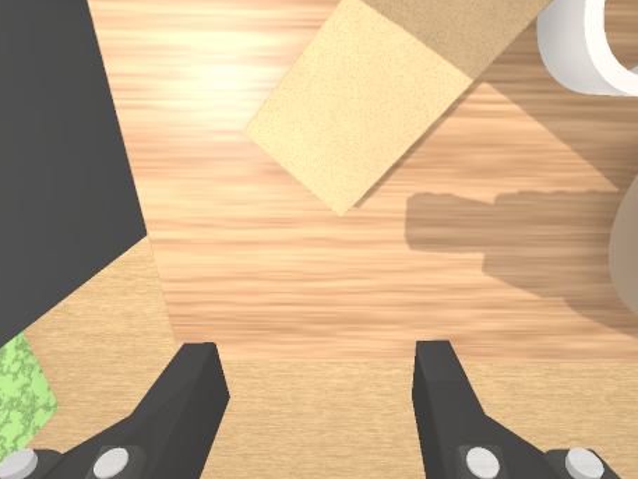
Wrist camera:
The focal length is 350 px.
**Question:** Can you tell how far the box located at (398,53) is from the camera?
A) 0.195 m B) 0.377 m
**Answer:** A

**Question:** Estimate how far from the lens the spot at pixel (532,345) is.
A) 0.302 m B) 0.426 m
**Answer:** A

**Question:** I'm checking: the spot at pixel (152,305) further than 0.9 m from the camera?
A) Yes B) No
**Answer:** A

**Question:** Can you tell how far the spot at pixel (148,211) is from the camera?
A) 0.603 m B) 0.409 m C) 0.278 m D) 0.887 m
**Answer:** C

**Question:** Please report the distance between the lens and the spot at pixel (94,393).
A) 1.612 m B) 3.062 m
**Answer:** A

**Question:** Where along the depth axis is the spot at pixel (529,380), counting from the camera?
A) 0.686 m B) 0.159 m C) 0.330 m D) 1.427 m
**Answer:** D

**Question:** distance from camera to the spot at pixel (127,73)?
A) 0.241 m B) 0.502 m C) 0.056 m D) 0.116 m
**Answer:** A

